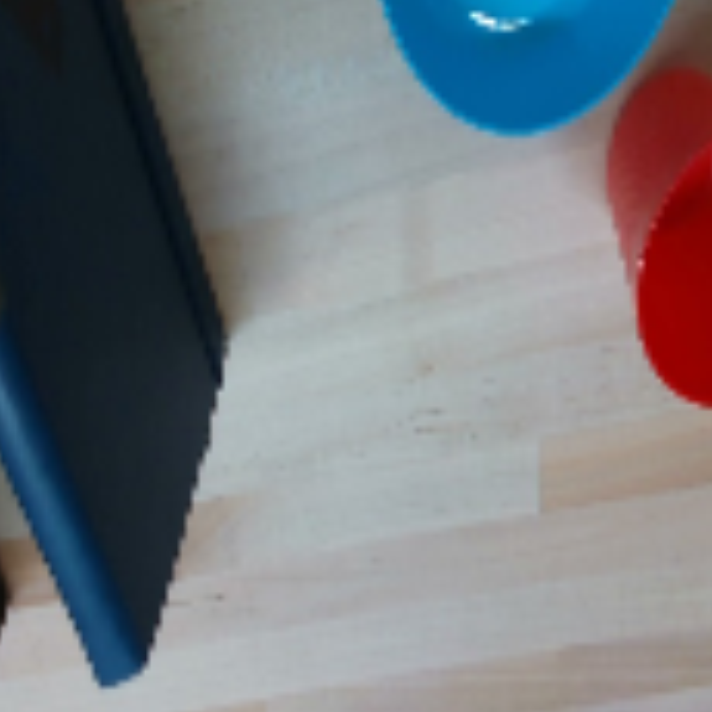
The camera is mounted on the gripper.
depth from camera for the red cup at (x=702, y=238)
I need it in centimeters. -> Approx. 33.7 cm
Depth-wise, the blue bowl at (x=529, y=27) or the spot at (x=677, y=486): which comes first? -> The blue bowl at (x=529, y=27)
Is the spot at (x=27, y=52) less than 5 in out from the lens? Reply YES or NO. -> NO
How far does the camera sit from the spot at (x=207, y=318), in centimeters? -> Approx. 34.7 cm
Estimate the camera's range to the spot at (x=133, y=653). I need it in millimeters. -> Approx. 220 mm
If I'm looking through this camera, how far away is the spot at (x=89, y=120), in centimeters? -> Approx. 27.2 cm
